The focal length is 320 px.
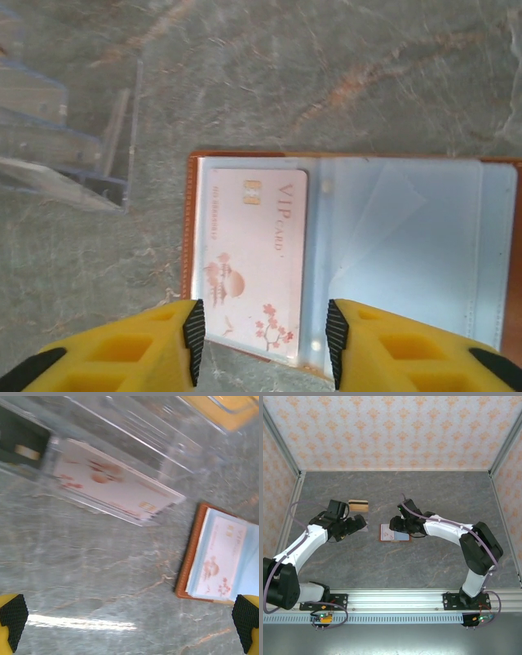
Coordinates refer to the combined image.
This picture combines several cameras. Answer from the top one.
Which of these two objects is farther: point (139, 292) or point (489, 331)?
point (139, 292)

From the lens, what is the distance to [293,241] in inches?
5.67

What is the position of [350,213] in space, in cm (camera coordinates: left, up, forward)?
(-3.6, -0.8, 13.3)

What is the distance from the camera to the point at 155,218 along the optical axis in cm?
19.9

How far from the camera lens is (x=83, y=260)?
0.234 m

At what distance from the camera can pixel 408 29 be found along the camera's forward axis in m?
0.130

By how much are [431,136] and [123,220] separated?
0.614 ft

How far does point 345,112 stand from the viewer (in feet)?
0.468

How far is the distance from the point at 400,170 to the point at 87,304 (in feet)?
0.763

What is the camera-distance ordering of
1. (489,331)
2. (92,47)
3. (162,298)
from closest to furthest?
(489,331)
(162,298)
(92,47)

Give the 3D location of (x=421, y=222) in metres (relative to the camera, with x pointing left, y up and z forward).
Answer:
(-0.060, -0.011, 0.121)

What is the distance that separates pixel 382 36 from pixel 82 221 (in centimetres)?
22.6

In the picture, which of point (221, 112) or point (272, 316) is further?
point (221, 112)

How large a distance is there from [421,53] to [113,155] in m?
0.189

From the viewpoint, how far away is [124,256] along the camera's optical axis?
0.213 meters

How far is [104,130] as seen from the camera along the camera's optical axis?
21.9 centimetres

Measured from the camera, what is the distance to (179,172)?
0.189 m
